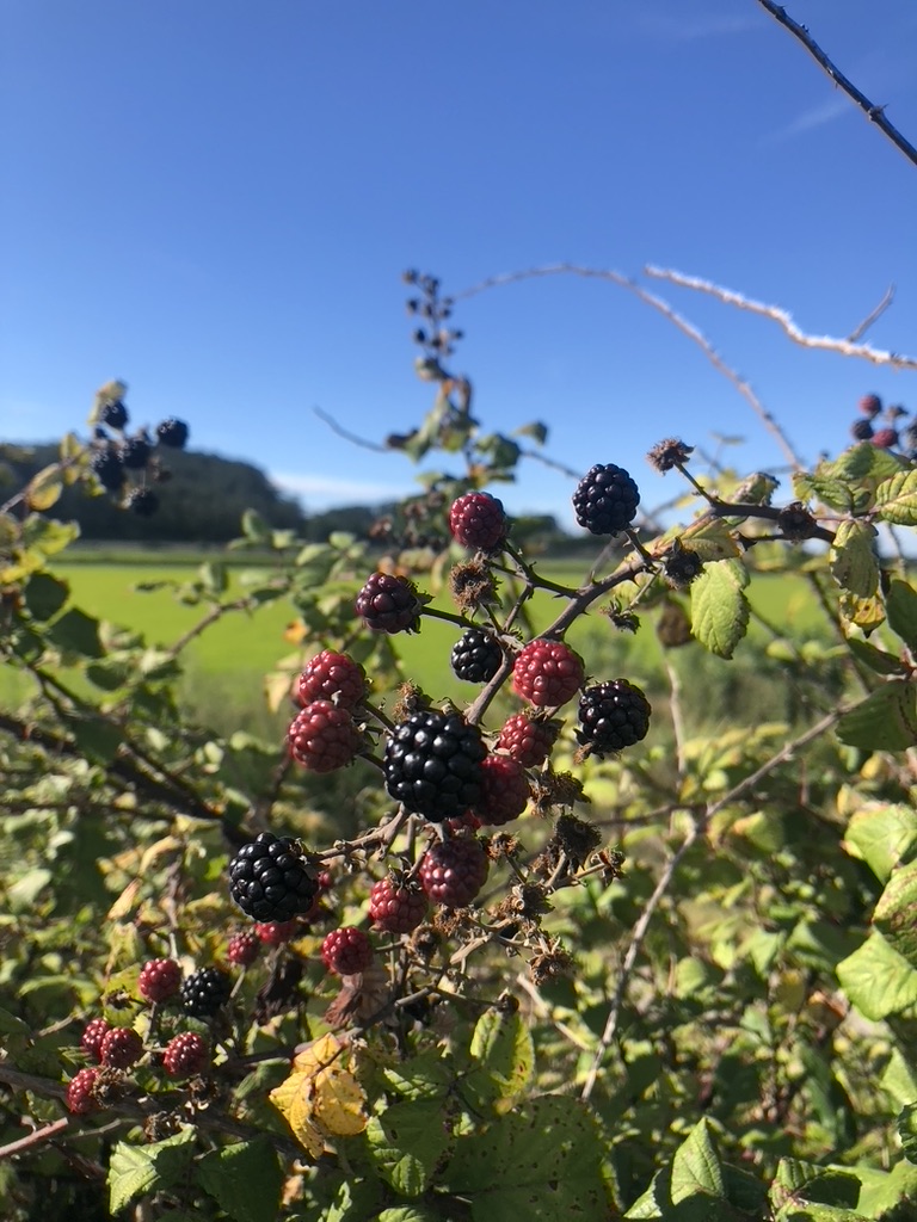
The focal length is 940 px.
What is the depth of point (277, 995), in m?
0.25
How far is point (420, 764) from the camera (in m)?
0.17
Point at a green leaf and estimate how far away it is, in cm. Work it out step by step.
Location: (504, 1051)
Opposite edges: (494, 1008), (514, 1097)
Apparent size = sqrt((514 - 494)**2 + (1097 - 1008)**2) = 91 px
Actual size ~ 2.0 cm
Depth = focal length * actual size / apparent size = 940 * 2.0 / 91 = 20.7 cm
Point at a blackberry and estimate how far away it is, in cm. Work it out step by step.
Location: (435, 764)
Opposite edges: (429, 709), (439, 821)
Apparent size = sqrt((439 - 429)**2 + (821 - 709)**2) = 112 px
Actual size ~ 2.1 cm
Depth = focal length * actual size / apparent size = 940 * 2.1 / 112 = 17.6 cm
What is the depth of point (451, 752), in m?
0.17
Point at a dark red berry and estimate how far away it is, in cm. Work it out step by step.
Location: (322, 736)
Opposite edges: (288, 736), (361, 736)
Apparent size = 361 - 288 = 73 px
Actual size ~ 1.5 cm
Depth = focal length * actual size / apparent size = 940 * 1.5 / 73 = 19.3 cm
